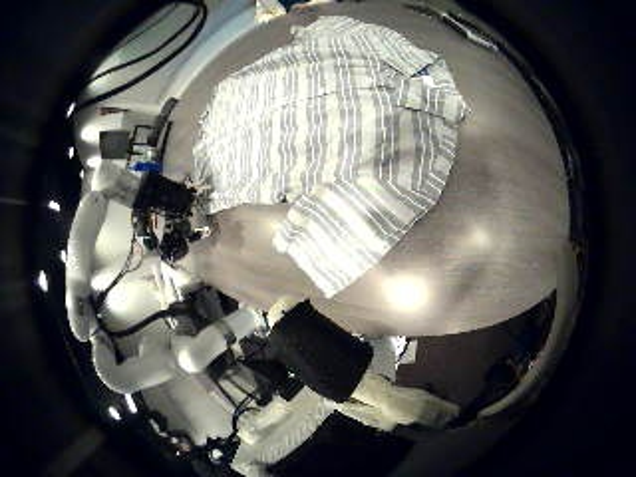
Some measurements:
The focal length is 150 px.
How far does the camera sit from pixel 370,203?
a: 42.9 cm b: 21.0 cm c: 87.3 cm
b: 21.0 cm
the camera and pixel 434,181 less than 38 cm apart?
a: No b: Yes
b: Yes
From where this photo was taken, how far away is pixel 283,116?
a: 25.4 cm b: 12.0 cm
a: 25.4 cm
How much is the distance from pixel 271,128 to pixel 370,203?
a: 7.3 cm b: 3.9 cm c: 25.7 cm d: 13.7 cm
c: 25.7 cm
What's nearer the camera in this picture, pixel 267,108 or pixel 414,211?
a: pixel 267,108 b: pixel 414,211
b: pixel 414,211
